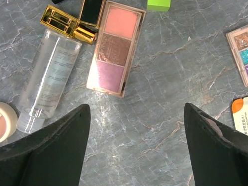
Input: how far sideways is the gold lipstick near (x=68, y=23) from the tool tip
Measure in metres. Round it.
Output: left 0.08 m
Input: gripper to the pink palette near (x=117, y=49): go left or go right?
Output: left
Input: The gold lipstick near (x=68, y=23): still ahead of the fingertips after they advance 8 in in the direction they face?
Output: no
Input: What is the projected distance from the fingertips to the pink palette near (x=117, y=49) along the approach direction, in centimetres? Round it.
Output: 11 cm
